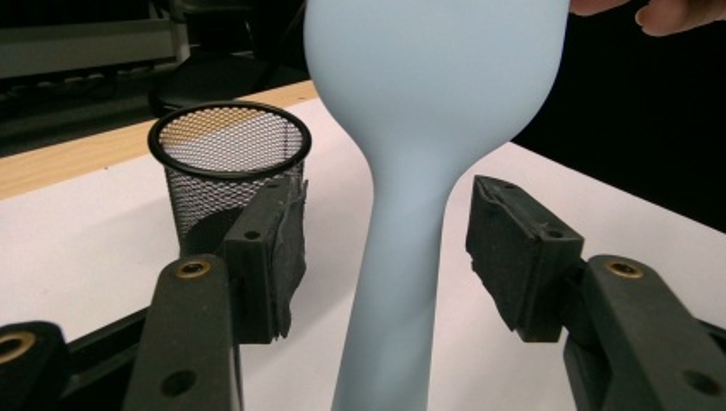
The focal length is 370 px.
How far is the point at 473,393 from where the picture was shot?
219mm

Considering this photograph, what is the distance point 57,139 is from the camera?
1.42 m

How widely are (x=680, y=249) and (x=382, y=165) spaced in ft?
1.32

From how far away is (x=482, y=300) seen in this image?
0.28 metres

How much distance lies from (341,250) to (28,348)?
0.793 ft

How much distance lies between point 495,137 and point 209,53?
4.171 feet

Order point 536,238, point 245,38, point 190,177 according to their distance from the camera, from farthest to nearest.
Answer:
point 245,38
point 190,177
point 536,238

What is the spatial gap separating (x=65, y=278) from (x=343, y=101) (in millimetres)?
241

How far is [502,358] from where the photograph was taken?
239 mm

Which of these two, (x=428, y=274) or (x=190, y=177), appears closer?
(x=428, y=274)

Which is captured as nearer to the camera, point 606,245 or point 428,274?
point 428,274

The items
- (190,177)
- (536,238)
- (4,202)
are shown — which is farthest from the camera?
(4,202)

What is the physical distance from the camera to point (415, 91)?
96 millimetres

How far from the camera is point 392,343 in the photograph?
9.6cm

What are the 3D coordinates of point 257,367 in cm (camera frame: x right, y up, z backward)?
(-6.0, -9.2, -21.2)

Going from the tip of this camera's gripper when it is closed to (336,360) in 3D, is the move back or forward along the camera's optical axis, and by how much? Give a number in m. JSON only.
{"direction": "forward", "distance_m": 0.110}

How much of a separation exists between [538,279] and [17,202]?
36.4 centimetres

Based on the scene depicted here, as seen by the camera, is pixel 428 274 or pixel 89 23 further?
pixel 89 23

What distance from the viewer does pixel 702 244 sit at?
37.5 centimetres

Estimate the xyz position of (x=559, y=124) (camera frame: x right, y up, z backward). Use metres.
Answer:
(0.331, 0.138, -0.625)

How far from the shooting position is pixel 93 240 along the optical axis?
0.26 m

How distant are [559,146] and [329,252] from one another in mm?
529

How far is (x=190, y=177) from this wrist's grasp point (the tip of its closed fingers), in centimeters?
12.3

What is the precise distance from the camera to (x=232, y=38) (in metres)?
2.07

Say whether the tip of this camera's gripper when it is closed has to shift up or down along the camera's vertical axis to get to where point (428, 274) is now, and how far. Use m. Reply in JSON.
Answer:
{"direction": "down", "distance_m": 0.018}

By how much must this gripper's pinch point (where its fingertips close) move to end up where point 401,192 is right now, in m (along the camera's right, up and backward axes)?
(0.001, 0.006, 0.007)

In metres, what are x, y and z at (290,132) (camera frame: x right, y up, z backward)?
(-0.048, 0.048, -0.246)
